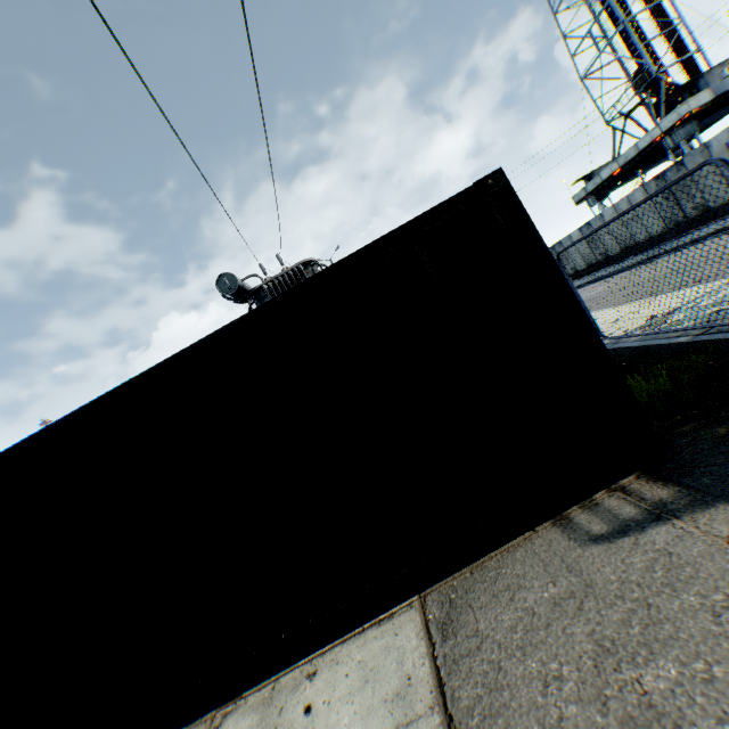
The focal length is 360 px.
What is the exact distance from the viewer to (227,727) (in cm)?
301

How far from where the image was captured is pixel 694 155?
55.2 ft

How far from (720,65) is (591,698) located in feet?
124

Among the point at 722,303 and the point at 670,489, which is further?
the point at 722,303

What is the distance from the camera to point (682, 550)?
2.33 meters

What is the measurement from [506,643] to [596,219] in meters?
28.4

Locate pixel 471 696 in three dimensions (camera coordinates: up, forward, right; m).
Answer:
(-1.98, 2.17, 0.63)

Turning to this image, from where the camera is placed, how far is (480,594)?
9.53 ft

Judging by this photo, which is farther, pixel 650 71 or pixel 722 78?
pixel 650 71

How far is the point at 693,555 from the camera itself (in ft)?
7.41

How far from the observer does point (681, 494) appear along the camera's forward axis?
2.76 metres

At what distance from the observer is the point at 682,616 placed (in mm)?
1965

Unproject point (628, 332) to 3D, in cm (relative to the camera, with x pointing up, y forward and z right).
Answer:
(68, 762, 551)

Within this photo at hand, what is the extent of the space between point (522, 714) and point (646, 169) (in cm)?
4629

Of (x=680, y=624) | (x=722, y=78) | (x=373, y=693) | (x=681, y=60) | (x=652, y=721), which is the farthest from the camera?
(x=681, y=60)

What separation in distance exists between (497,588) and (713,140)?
73.4 ft

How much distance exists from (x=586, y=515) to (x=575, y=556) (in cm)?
49

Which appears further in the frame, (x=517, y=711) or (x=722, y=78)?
(x=722, y=78)

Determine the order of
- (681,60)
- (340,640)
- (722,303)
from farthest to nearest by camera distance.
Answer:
(681,60)
(722,303)
(340,640)

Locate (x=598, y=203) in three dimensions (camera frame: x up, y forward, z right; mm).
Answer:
(15297, 34594, 22216)

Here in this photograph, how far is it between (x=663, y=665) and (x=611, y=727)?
40 cm

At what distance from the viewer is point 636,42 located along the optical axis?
27781mm

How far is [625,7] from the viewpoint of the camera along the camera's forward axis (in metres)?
31.4
